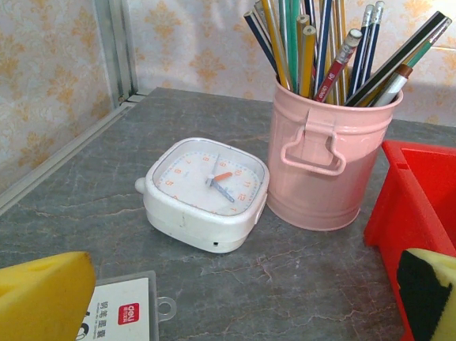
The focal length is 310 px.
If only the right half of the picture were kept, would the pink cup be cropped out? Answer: no
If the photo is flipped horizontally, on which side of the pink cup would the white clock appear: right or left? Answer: right
